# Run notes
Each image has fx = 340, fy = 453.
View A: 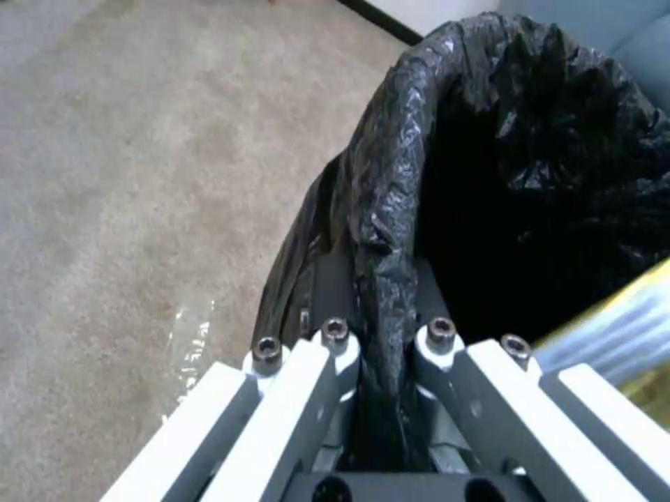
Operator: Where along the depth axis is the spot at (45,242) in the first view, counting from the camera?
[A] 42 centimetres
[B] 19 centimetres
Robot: A
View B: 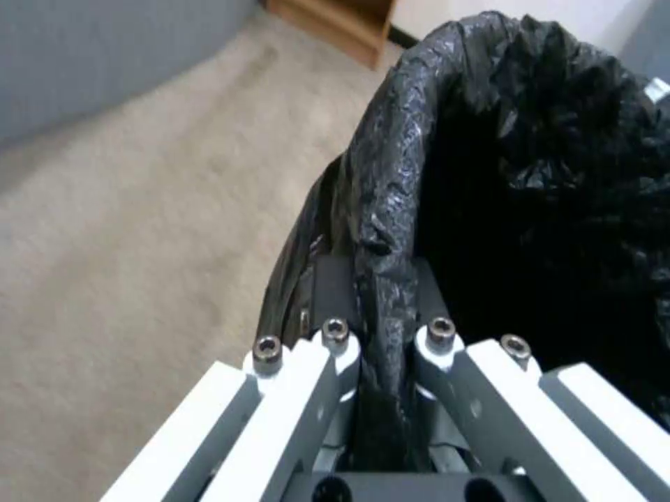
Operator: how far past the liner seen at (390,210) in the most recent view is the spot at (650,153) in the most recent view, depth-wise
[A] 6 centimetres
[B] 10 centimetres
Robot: A
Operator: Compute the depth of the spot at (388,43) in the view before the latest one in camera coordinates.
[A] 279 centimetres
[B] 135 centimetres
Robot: B
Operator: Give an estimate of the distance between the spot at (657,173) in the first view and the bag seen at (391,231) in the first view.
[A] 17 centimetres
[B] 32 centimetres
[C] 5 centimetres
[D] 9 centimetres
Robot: A
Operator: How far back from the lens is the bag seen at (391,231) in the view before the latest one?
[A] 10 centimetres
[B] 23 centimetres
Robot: A
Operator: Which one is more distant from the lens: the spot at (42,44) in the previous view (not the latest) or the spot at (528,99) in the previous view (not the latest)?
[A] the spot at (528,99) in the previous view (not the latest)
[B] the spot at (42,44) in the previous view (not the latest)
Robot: B
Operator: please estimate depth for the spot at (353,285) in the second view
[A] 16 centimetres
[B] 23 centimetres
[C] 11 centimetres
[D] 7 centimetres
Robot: C
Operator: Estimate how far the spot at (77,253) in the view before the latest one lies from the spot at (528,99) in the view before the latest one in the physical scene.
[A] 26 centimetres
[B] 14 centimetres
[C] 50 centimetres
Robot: C
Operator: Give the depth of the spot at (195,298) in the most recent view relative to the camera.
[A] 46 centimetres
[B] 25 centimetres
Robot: A
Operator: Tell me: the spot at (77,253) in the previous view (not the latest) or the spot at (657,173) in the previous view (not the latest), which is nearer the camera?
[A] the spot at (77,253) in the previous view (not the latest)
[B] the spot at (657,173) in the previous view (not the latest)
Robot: B
